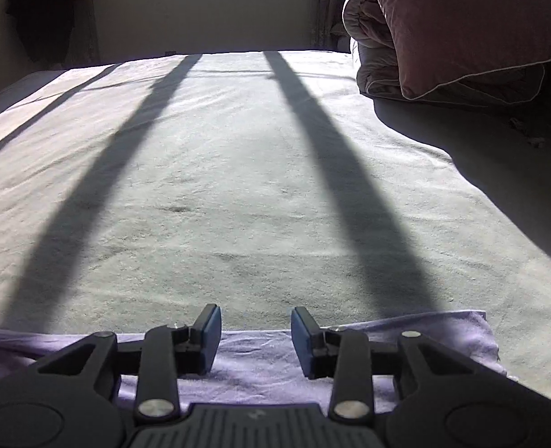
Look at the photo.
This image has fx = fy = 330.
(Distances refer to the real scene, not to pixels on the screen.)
The direct distance between the spot at (364,168) and the spot at (509,141) works out to 363 millimetres.
The direct distance between the spot at (354,92) and the spot at (59,46) works out to 2169 millimetres.
The direct distance between the spot at (13,58) and the spot at (351,303) works out to 2543 millimetres.
The estimated depth of the spot at (59,46) from the camera is 1724 millimetres.
The range from the camera to the spot at (354,92) is 708 millimetres.
Of the spot at (364,168) and the spot at (280,238), the camera is farther from the spot at (364,168).
From the lens, the spot at (351,303) is about 239 millimetres away.
The spot at (13,58) sits 1541 millimetres from the camera.
